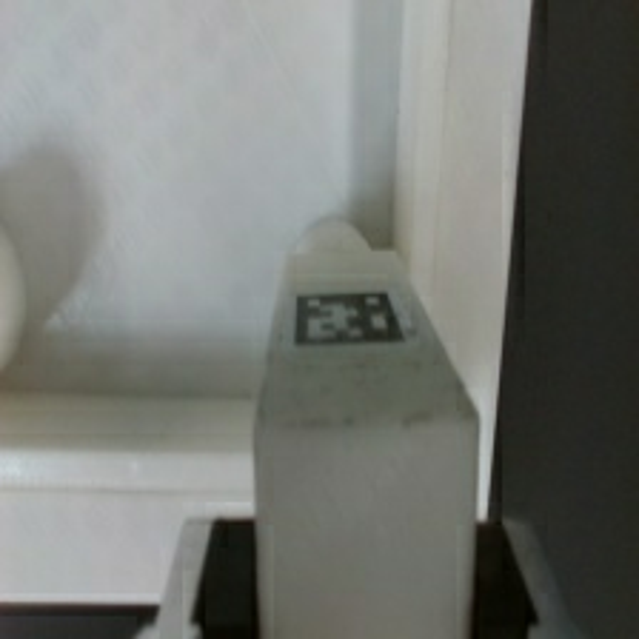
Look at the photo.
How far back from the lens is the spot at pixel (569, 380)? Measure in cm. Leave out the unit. 16.1
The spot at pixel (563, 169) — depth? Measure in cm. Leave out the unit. 14.9
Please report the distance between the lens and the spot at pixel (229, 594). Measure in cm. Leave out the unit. 7.3
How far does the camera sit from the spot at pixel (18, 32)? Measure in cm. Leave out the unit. 13.2
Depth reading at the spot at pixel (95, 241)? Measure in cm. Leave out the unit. 14.2
